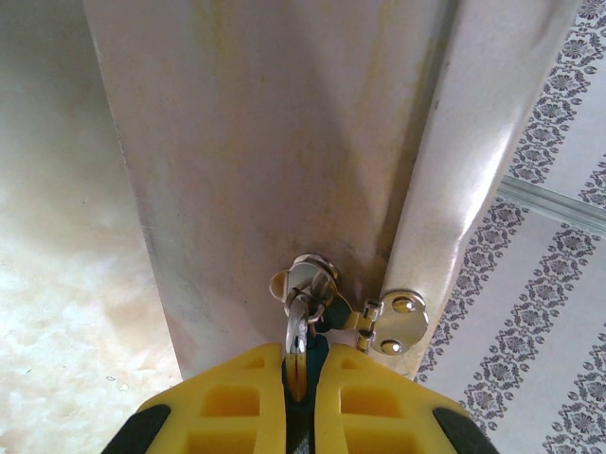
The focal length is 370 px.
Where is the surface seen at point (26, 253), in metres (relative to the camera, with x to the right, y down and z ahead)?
(-0.108, 0.009, 0.147)

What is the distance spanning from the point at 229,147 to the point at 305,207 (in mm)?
23

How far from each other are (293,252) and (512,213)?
0.850 meters

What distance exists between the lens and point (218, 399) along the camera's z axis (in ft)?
0.233

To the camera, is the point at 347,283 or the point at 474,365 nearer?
the point at 347,283

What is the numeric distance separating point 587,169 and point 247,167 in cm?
79.9

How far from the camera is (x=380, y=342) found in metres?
0.087

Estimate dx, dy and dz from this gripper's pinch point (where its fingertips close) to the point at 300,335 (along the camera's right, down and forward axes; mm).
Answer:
(0, -12, -16)

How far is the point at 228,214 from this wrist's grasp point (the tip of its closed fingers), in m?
0.043

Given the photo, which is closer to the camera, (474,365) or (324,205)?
(324,205)

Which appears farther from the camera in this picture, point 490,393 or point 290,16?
point 490,393

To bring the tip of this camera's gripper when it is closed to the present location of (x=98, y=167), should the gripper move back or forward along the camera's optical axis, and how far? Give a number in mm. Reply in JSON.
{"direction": "forward", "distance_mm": 60}

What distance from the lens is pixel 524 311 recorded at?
0.708 metres

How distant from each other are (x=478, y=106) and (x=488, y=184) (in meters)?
0.014

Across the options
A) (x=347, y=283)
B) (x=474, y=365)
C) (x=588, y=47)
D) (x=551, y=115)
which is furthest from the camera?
(x=474, y=365)

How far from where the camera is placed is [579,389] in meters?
0.629

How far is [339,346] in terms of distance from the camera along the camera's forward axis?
8.9 cm

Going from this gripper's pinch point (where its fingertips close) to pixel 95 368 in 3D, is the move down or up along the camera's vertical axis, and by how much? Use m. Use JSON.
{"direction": "down", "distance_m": 0.041}

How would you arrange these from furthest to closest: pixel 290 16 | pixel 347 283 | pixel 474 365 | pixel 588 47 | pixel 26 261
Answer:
pixel 474 365 → pixel 588 47 → pixel 26 261 → pixel 347 283 → pixel 290 16

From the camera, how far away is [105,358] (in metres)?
0.205

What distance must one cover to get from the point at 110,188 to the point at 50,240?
3.2 centimetres

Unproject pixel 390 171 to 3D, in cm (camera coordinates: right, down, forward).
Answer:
(1.8, -1.1, 7.0)

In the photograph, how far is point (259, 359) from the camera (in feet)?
0.271

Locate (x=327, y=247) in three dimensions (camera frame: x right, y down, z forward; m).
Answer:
(0.007, 0.004, 0.085)

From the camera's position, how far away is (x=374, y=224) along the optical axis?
0.077 metres

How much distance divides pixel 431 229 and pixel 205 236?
0.202 ft

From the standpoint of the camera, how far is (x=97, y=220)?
164 millimetres
